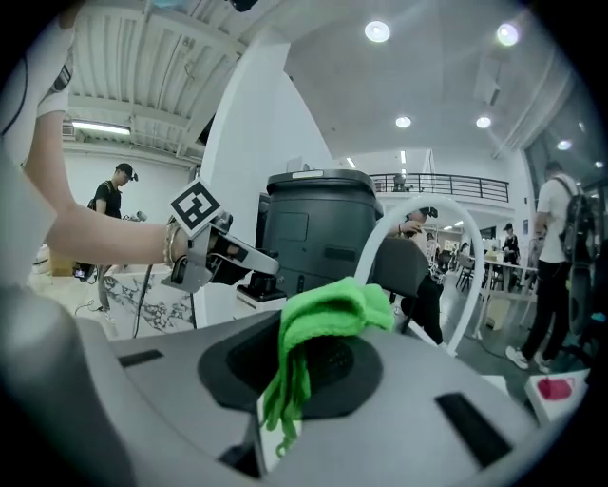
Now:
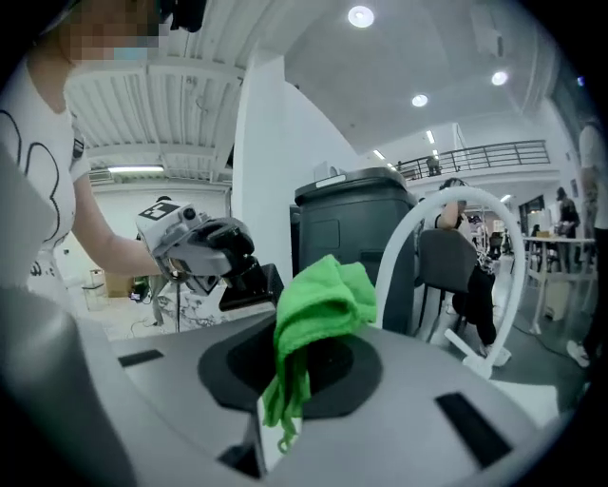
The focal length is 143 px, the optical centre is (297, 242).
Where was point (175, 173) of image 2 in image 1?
[141, 140]
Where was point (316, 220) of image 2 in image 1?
[285, 210]
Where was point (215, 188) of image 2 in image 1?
[180, 163]
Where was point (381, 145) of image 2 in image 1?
[355, 154]
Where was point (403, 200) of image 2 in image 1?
[372, 205]
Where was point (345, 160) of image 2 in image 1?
[319, 160]
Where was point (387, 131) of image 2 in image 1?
[363, 142]
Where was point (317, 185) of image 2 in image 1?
[293, 175]
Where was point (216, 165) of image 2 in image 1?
[186, 138]
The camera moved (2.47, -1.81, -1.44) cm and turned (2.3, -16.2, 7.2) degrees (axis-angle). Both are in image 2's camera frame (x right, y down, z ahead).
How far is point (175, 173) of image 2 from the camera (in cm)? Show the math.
In image 1: (141, 140)
Lens distortion: too large to triangulate
Estimated depth ≈ 262.5 cm
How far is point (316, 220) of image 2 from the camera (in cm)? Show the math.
In image 1: (285, 210)
Lens distortion: small
Corrected for the turn = (285, 210) rotated by (-2.3, 16.2, -7.2) degrees = (322, 215)
Parallax in x = 322 − 316 = 6 px, too small to triangulate
Estimated depth ≈ 64.9 cm
